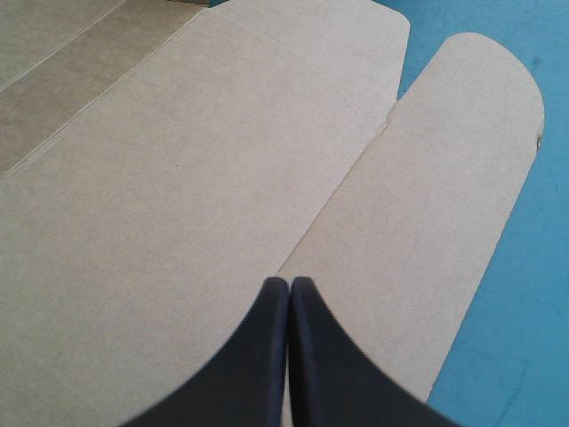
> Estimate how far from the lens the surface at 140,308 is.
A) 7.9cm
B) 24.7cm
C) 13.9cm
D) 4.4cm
B) 24.7cm
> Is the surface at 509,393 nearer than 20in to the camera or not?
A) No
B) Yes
B) Yes
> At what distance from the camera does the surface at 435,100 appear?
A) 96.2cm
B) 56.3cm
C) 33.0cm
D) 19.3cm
C) 33.0cm
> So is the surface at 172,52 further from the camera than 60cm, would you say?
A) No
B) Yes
A) No
